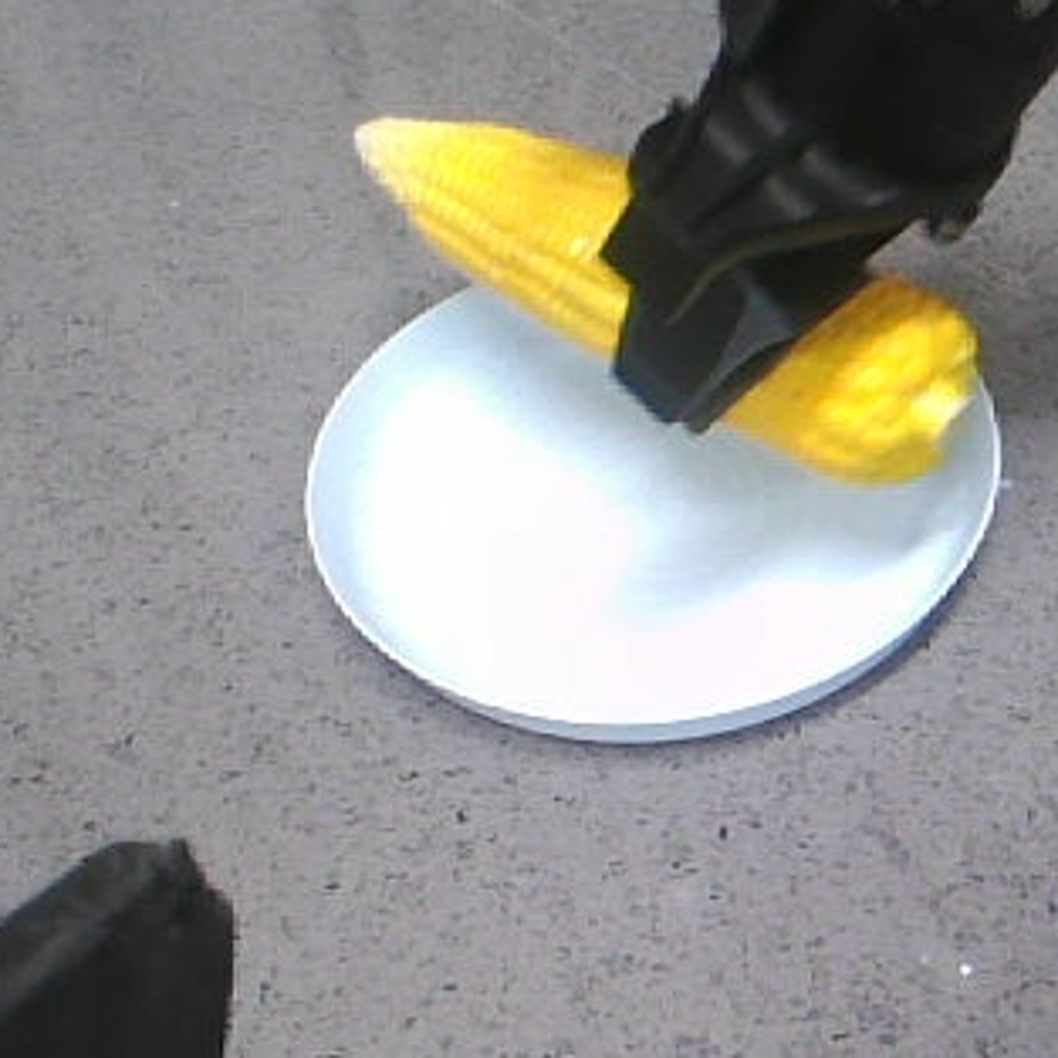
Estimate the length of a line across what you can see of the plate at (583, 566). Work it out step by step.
Real span ≈ 17.1 cm
Edges: (309, 470), (942, 597)
Span in the image = √((942 − 309)² + (597 − 470)²) = 646 px
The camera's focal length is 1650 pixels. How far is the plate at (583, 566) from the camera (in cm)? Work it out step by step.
Distance = focal length × real span ÷ span in the image = 1650 × 17.1 ÷ 646 = 43.7 cm
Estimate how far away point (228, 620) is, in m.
0.436
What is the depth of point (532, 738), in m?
0.401
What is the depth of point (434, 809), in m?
0.388
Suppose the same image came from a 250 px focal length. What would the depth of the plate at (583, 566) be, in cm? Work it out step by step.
Distance = focal length × real span ÷ span in the image = 250 × 17.1 ÷ 646 = 6.6 cm
